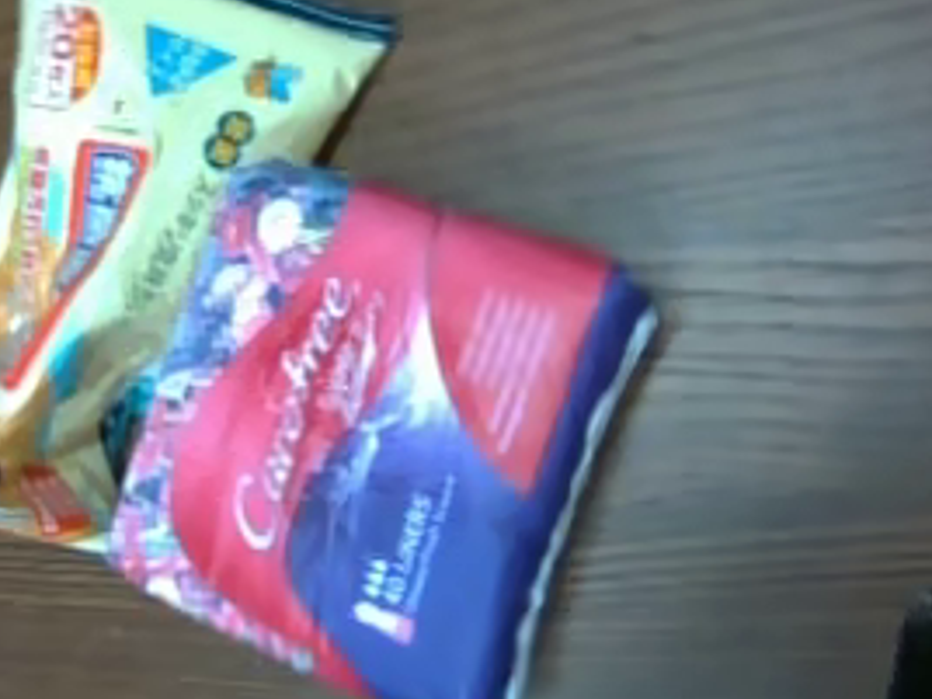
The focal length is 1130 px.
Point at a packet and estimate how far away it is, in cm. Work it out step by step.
Pixel: (398, 363)
Opposite edges: (290, 662), (454, 218)
Apparent size = √((454 − 290)² + (662 − 218)²) = 473 px
Physical size ≈ 12.9 cm
Distance = focal length × physical size ÷ apparent size = 1130 × 12.9 ÷ 473 = 30.8 cm
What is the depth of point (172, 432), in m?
0.325
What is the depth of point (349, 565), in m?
0.303
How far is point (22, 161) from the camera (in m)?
0.392
